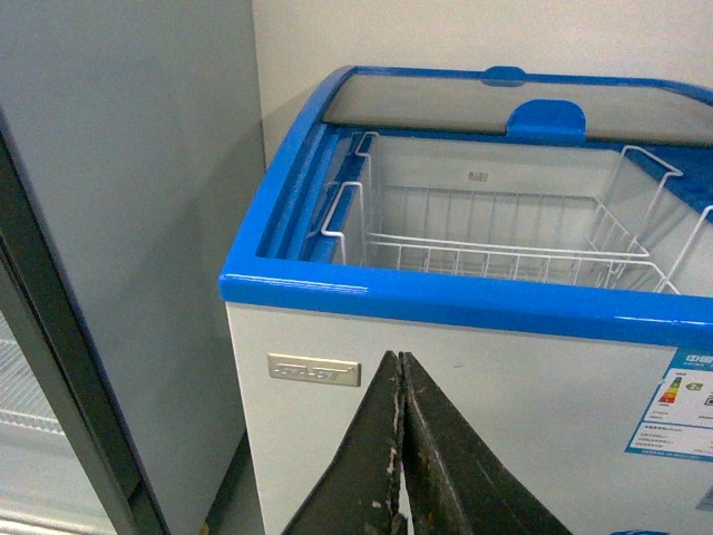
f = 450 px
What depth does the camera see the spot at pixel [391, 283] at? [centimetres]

29.4 centimetres

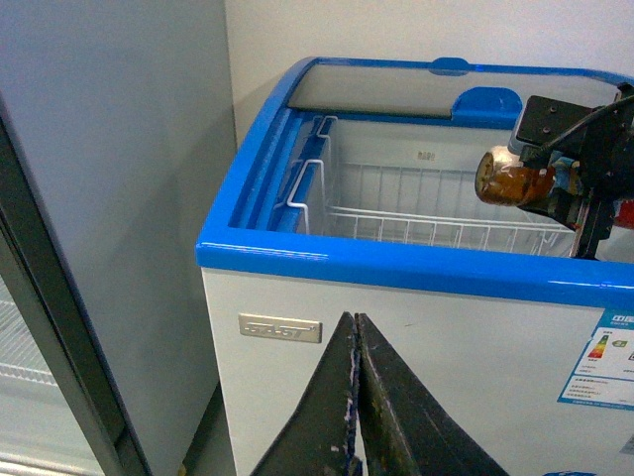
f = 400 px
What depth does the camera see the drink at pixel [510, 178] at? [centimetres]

33.1 centimetres

